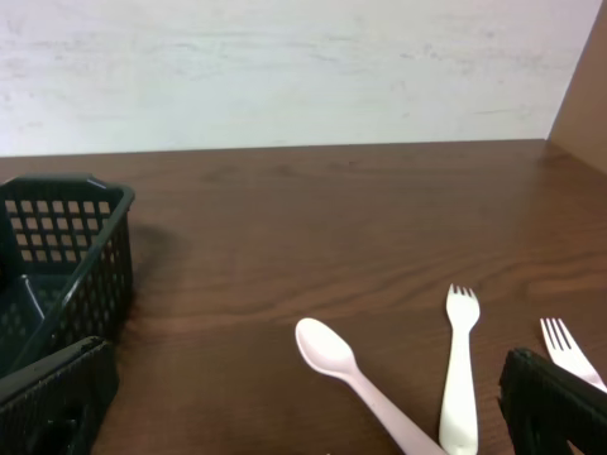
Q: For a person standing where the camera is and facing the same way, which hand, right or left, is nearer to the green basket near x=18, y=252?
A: Left.
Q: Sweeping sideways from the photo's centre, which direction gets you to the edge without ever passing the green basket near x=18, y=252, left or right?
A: Right.
